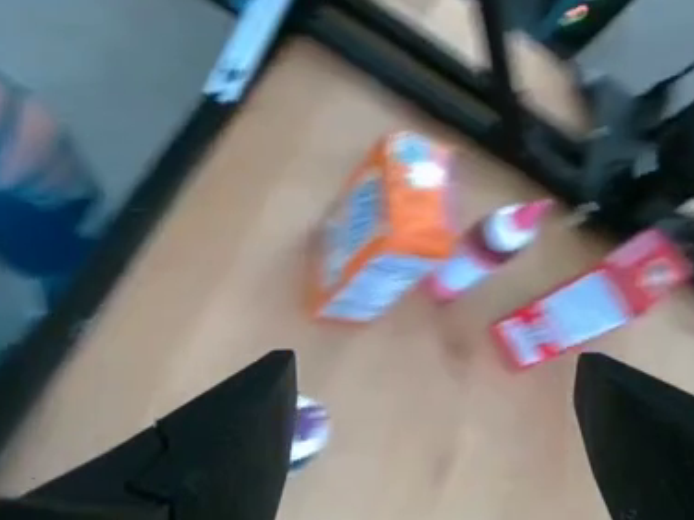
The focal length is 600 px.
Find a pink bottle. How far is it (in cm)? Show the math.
Location: (497, 236)
Edge pixels: (476, 225), (503, 262)
Span in the image = sqrt((503 - 476)**2 + (262 - 225)**2) = 46 px
Physical span ~ 3.1 cm
Depth = focal length * physical span / span in the image = 600 * 3.1 / 46 = 40.4 cm
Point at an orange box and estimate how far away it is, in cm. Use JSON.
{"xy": [386, 236], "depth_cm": 31.3}
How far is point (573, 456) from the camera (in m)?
0.453
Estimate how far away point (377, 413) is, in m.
0.395
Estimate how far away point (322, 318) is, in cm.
40.0
